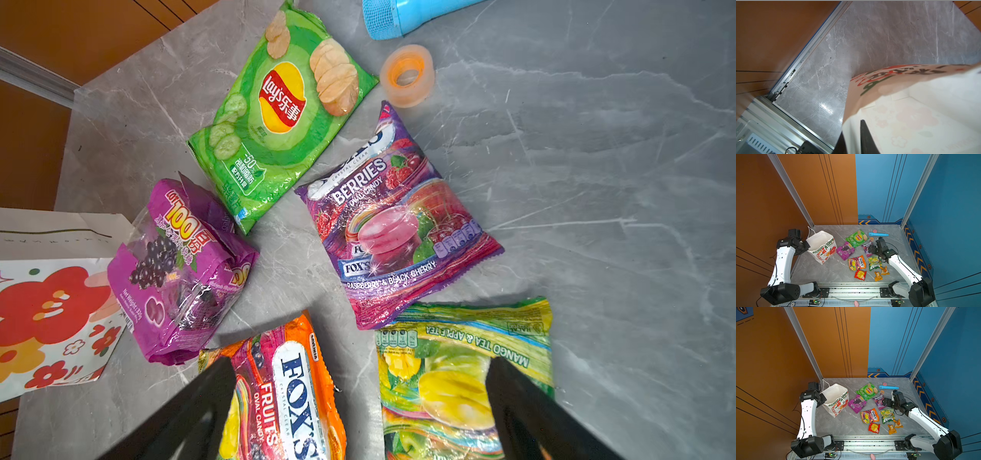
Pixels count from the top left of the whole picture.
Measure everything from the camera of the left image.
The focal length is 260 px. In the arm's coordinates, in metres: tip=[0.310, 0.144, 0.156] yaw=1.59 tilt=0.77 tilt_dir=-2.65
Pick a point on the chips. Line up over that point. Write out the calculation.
Chips: at (278, 111)
Where the gripper would land: (421, 319)
Gap right in the image ≈ -0.161 m
Gap up in the image ≈ 0.219 m
Image right, in the arm's axes = (cos(yaw), sin(yaw)) = (cos(1.59), sin(1.59)) = (-0.019, 1.000)
Image up, in the arm's axes = (-sin(yaw), cos(yaw)) = (-1.000, -0.019)
Move = gap right * image right + gap up * image up = -0.161 * (-0.019, 1.000) + 0.219 * (-1.000, -0.019) = (-0.216, -0.165) m
Goal = tip + move = (0.310, 0.144) + (-0.216, -0.165) = (0.094, -0.021) m
Distance to move = sqrt((-0.216)^2 + (-0.165)^2) = 0.272 m
Lined up to begin with (within 0.02 m)? 0.272 >= 0.02, so no
